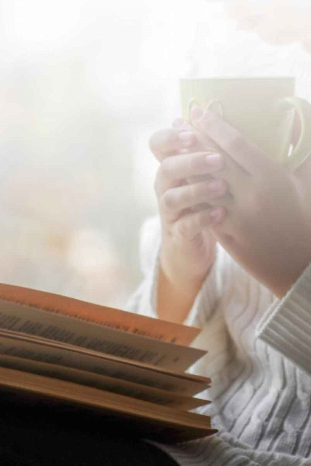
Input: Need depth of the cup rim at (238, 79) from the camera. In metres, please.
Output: 0.802
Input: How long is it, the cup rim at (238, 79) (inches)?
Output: 3.7
